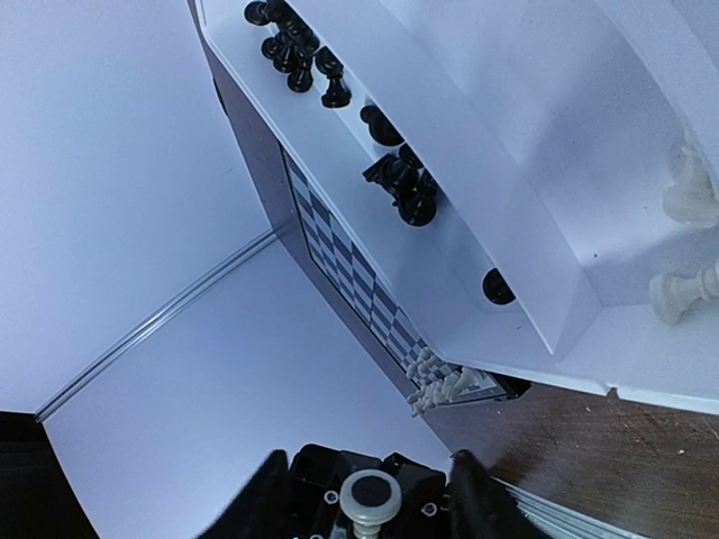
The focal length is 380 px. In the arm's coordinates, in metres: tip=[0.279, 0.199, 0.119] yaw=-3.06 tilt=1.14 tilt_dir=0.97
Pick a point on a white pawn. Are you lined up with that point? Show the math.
White pawn: at (672, 292)
Spot straight below the gripper: (605, 258)
Error right in the image ~ 0.019 m
Error up in the image ~ 0.024 m (measured parallel to the ground, though from here the point appears below the landing spot)
Image right, in the arm's axes = (cos(yaw), sin(yaw)) = (cos(-3.06), sin(-3.06)) = (-0.997, -0.082)
Image up, in the arm's axes = (-sin(yaw), cos(yaw)) = (0.082, -0.997)
Move = error right * image right + error up * image up = 0.019 * (-0.997, -0.082) + 0.024 * (0.082, -0.997) = (-0.017, -0.025) m
New position = tip + move = (0.279, 0.199) + (-0.017, -0.025) = (0.262, 0.174) m
Distance to move = sqrt((-0.017)**2 + (-0.025)**2) = 0.030 m
Lined up (within 0.02 m)? 0.030 >= 0.02, so no
